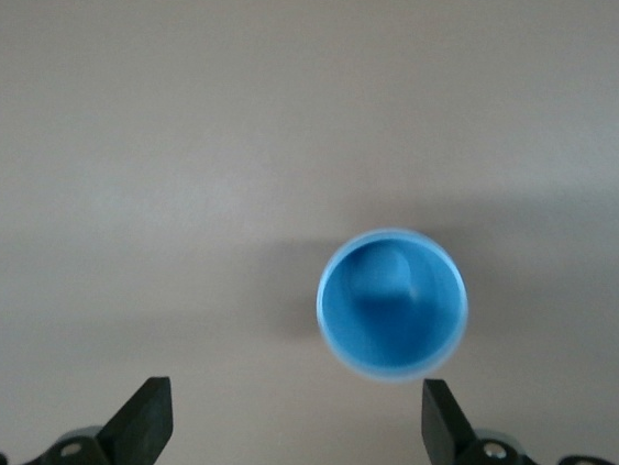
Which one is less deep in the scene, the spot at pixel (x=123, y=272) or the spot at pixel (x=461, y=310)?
The spot at pixel (x=461, y=310)

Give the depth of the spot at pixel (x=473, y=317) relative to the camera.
32.4 cm

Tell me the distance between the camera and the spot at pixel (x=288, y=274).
33.3 cm

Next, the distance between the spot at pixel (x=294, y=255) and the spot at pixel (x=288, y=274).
1.5 cm

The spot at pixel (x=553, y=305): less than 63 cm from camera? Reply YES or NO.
YES

